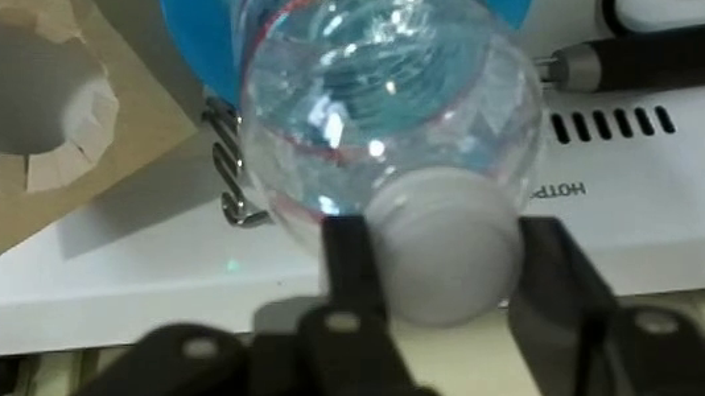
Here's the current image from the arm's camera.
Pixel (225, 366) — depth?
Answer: 11.6 cm.
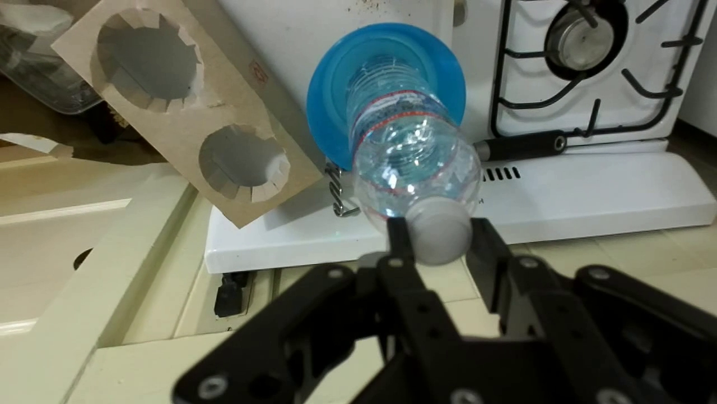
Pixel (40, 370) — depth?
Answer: 39.5 cm.
